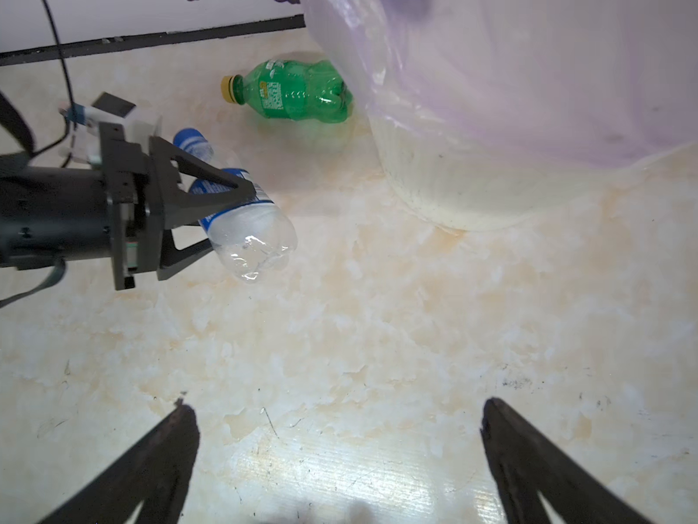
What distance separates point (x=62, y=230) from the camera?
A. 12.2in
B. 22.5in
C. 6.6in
C. 6.6in
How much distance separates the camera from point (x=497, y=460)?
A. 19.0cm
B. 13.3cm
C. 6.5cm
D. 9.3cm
D. 9.3cm
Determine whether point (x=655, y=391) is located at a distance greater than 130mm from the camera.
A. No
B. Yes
B. Yes
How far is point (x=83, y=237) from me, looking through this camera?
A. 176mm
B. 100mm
A. 176mm
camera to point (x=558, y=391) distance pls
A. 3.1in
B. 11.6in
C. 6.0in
B. 11.6in
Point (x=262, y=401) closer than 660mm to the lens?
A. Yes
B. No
A. Yes
